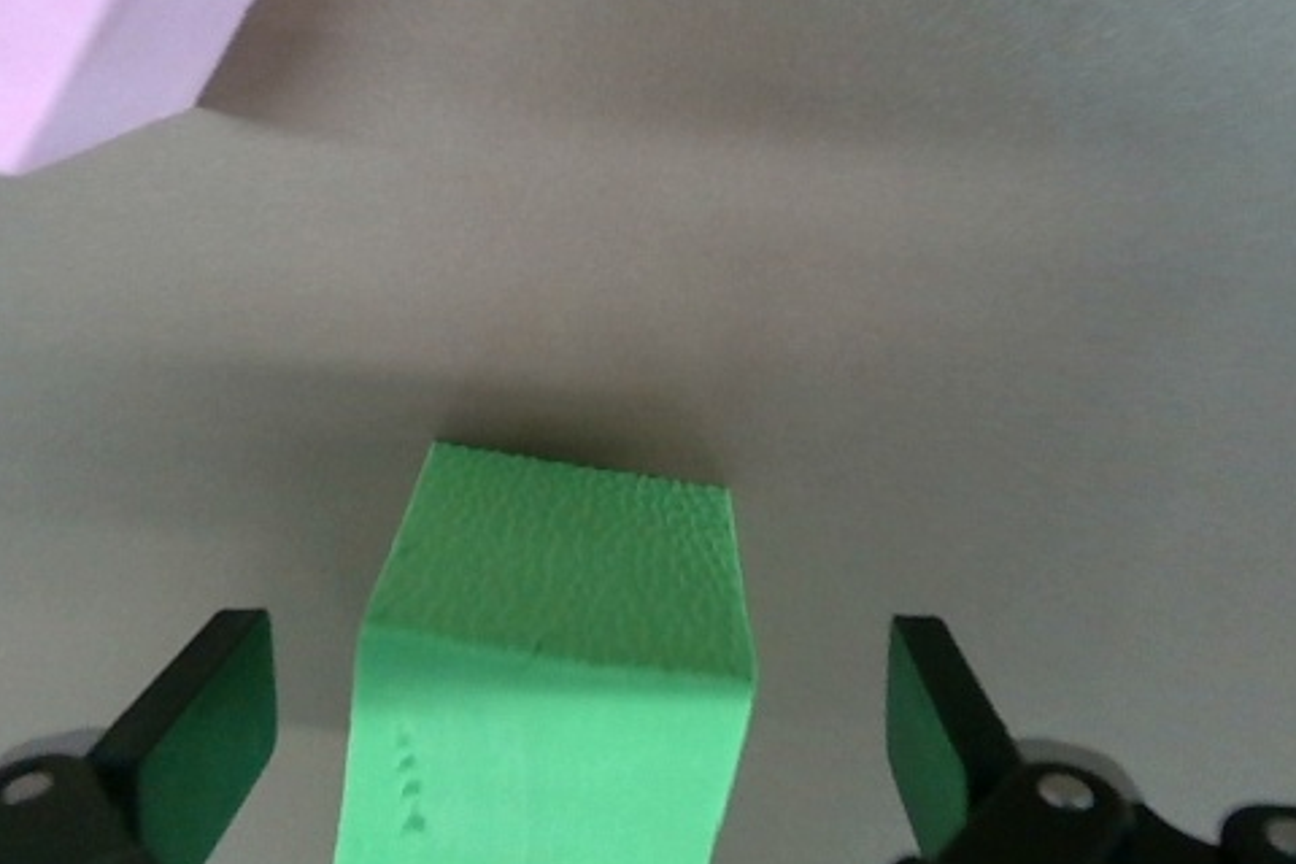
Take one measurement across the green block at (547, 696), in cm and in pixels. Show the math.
True span ≈ 5.8 cm
Edge pixels: (356, 675), (747, 718)
Span in pixels = √((747 - 356)² + (718 - 675)²) = 393 px
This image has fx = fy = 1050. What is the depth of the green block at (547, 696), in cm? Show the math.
Distance from the camera = focal length · true span / span in pixels = 1050 · 5.8 / 393 = 15.5 cm
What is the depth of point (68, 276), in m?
0.195
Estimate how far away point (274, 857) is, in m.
0.238
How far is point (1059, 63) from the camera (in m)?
0.189
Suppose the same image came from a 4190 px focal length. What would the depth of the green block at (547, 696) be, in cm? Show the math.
Distance from the camera = focal length · true span / span in pixels = 4190 · 5.8 / 393 = 61.8 cm
